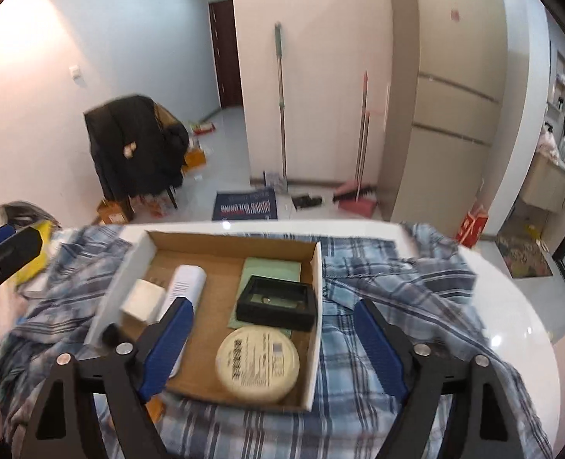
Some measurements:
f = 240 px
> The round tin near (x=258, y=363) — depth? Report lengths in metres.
~0.169 m.
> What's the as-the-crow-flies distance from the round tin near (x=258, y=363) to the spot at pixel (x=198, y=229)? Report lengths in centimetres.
~24.7 cm.
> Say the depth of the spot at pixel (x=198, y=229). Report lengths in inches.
~14.2 in.
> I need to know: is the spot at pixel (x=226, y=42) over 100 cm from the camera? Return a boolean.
True
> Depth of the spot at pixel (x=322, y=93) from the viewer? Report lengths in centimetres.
~127.5 cm.
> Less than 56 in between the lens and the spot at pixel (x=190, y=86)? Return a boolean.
False
